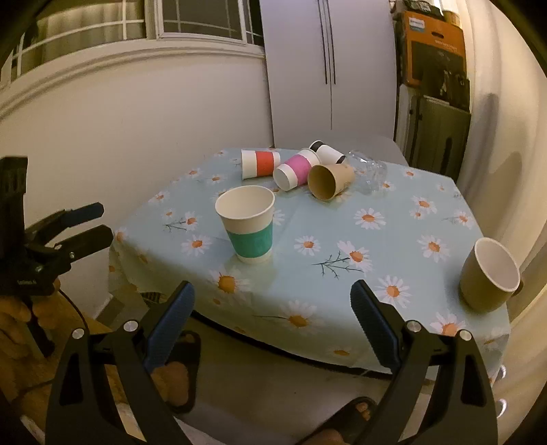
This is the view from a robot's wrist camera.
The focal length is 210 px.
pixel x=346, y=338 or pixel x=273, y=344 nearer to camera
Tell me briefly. Pixel x=346, y=338 is in front.
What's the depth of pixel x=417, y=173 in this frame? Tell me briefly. 47.3 centimetres or so.
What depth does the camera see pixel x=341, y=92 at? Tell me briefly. It's roughly 125.7 centimetres from the lens.
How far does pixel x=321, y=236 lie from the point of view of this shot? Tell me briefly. 32.6 centimetres from the camera.
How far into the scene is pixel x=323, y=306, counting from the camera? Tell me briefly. Maybe 23.1 centimetres.
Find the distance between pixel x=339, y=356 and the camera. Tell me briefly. Somewhere near 25.7 centimetres.
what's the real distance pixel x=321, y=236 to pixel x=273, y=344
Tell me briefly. Just about 19.7 centimetres.
